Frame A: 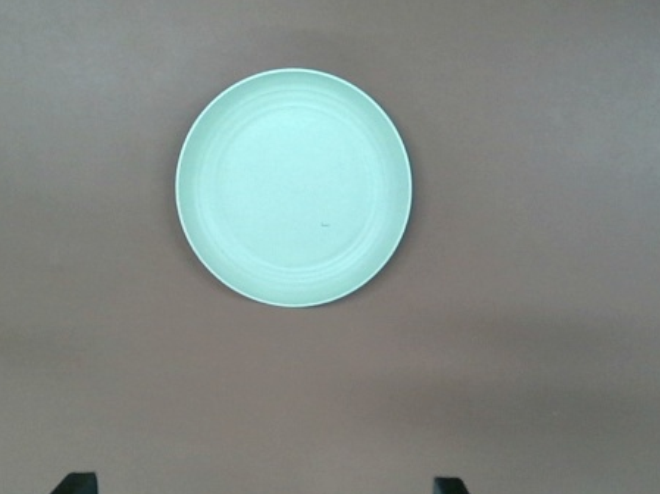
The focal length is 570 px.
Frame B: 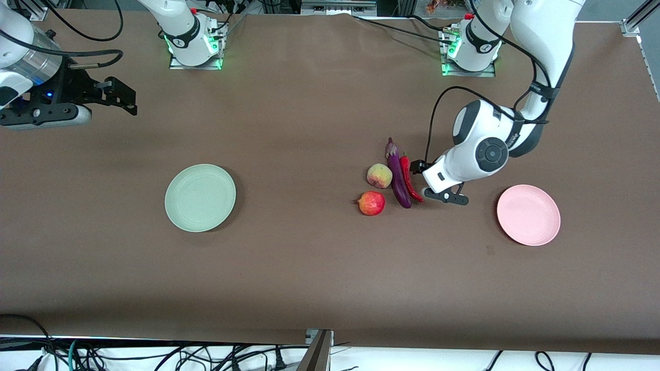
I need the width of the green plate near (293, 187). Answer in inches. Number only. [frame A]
9.0
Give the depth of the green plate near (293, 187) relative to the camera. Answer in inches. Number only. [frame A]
22.2
